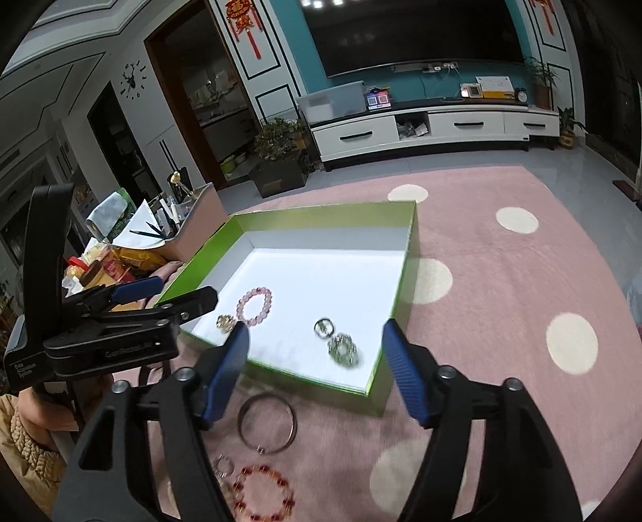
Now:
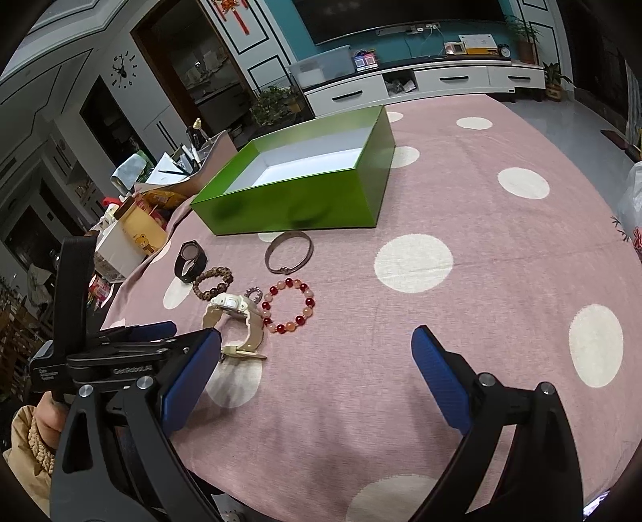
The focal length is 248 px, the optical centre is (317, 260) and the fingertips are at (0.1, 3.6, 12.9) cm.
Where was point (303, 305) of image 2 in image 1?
[280, 502]
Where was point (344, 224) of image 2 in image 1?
[340, 406]
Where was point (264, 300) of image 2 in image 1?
[236, 479]
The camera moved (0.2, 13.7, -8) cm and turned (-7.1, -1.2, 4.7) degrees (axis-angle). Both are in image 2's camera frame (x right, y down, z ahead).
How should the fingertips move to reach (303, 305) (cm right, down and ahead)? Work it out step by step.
Same point in image 1: (280, 502)
Lens distortion: too large to triangulate
Estimated depth ≈ 23.1 cm
Right of the camera = (x - centre x) * depth / focal length = (303 - 317) * 23.1 / 248 = -1.3 cm
Down from the camera = (y - centre y) * depth / focal length = (305 - 260) * 23.1 / 248 = 4.2 cm
From the fingertips = (right, down, depth) - fingertips = (-1.3, 4.2, 23.1) - (0.1, 3.6, 12.9) = (-1.4, 0.6, 10.2) cm
Between the fingers? no
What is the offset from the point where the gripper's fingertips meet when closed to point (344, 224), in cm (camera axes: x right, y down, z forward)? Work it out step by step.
Same point in image 1: (340, 406)
Lens distortion: too large to triangulate
Estimated depth ≈ 27.1 cm
Right of the camera = (x - centre x) * depth / focal length = (344 - 317) * 27.1 / 248 = 3.0 cm
Down from the camera = (y - centre y) * depth / focal length = (224 - 260) * 27.1 / 248 = -3.9 cm
From the fingertips = (right, down, depth) - fingertips = (3.0, -3.9, 27.1) - (0.1, 3.6, 12.9) = (2.9, -7.5, 14.2) cm
Between the fingers? no
